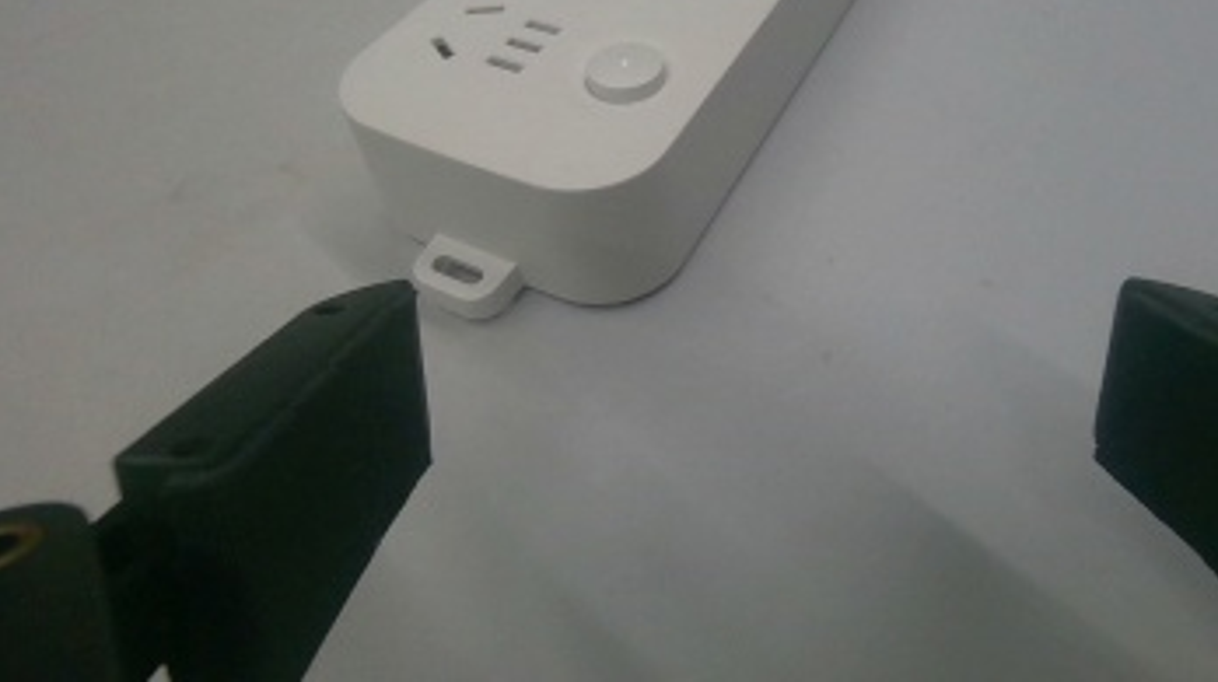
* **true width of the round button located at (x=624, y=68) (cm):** 1.4
